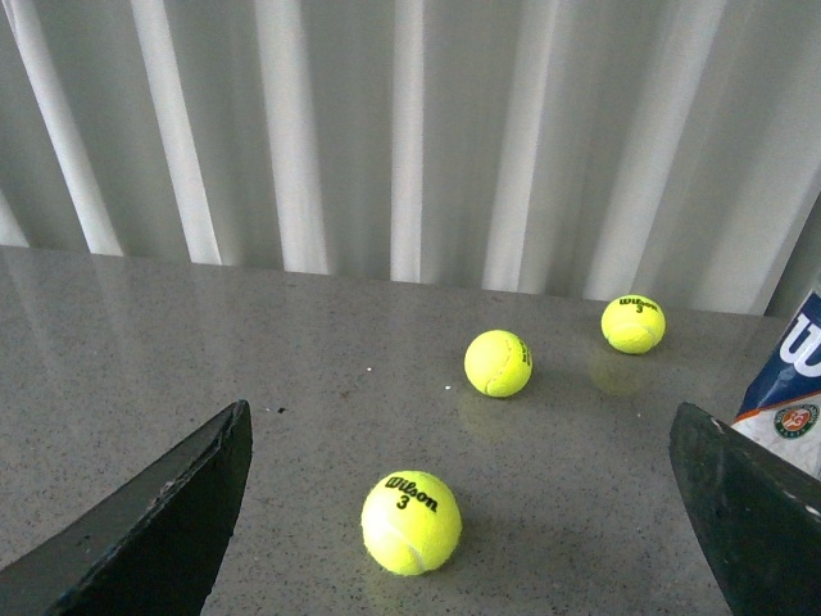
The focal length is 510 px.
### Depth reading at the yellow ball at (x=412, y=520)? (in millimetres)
324 mm

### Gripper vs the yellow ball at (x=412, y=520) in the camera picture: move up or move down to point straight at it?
Down

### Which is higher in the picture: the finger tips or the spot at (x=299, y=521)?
The finger tips

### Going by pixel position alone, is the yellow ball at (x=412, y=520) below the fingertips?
Yes

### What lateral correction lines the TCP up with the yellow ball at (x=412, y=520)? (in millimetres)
7 mm to the left

